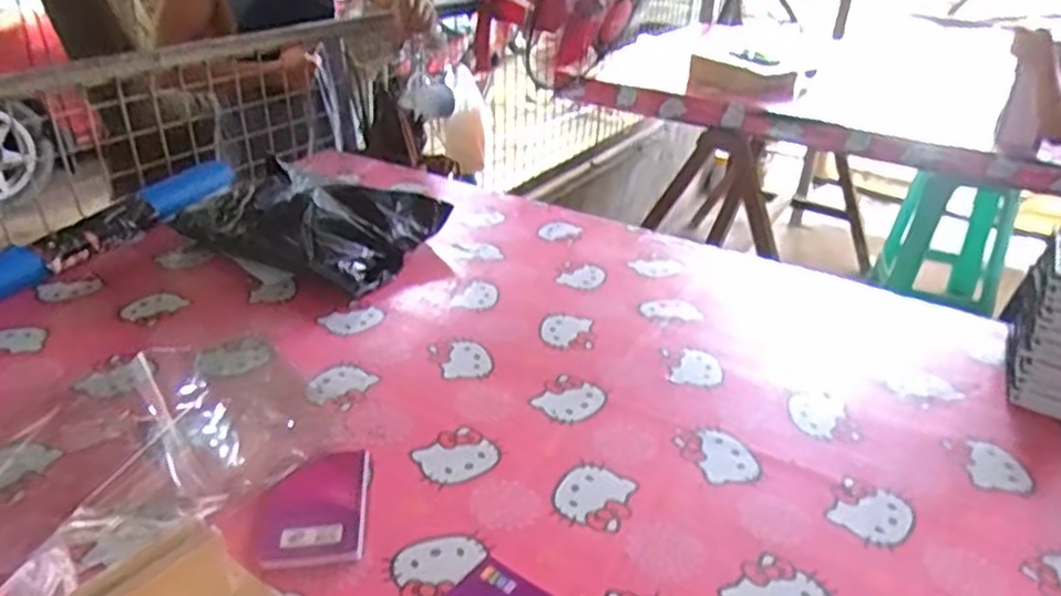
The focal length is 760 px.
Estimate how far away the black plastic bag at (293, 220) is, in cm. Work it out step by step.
Endpoints: (170, 223), (452, 205)
Real span ≈ 43.0 cm
Span in the image = √((452 − 170)² + (223 − 205)²) = 283 px
Depth = focal length × real span ÷ span in the image = 760 × 43.0 ÷ 283 = 115.5 cm
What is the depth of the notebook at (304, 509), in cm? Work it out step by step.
Endpoints: (326, 454), (325, 564)
Real span ≈ 10.0 cm
Span in the image = √((326 − 325)² + (564 − 454)²) = 110 px
Depth = focal length × real span ÷ span in the image = 760 × 10.0 ÷ 110 = 69.1 cm
